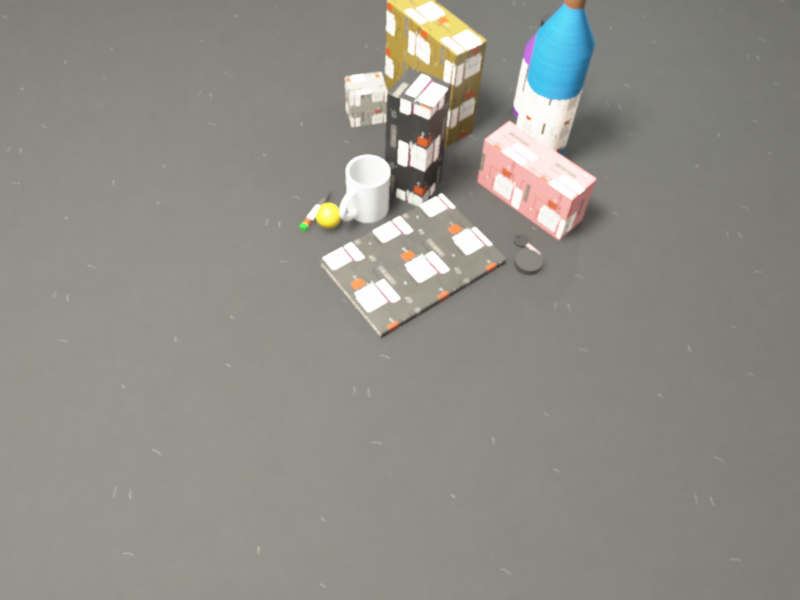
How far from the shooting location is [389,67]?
4.437ft

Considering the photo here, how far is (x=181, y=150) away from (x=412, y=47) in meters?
0.426

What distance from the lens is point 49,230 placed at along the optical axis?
1208 millimetres

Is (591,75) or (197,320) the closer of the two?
(197,320)

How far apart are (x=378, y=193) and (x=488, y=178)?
0.199 m

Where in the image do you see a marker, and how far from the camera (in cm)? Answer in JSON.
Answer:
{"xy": [313, 213], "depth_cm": 123.3}

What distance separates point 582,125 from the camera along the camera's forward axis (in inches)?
54.53

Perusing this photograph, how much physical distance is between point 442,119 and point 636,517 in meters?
0.621

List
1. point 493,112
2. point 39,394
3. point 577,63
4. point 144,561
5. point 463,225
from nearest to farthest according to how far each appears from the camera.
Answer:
point 144,561
point 39,394
point 577,63
point 463,225
point 493,112

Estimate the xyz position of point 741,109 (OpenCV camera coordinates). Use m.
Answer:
(0.629, -0.351, 1.424)

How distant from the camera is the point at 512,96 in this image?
1.422 metres

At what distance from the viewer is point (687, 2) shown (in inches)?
63.16

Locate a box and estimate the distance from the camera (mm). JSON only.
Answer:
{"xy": [535, 180], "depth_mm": 1188}

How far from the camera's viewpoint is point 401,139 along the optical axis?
3.818ft

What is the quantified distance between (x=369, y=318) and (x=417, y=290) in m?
0.087

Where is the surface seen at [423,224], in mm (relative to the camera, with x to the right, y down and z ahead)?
(37, -120, 1226)

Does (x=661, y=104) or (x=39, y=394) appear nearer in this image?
(x=39, y=394)

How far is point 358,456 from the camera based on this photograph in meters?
1.016

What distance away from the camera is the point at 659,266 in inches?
47.69
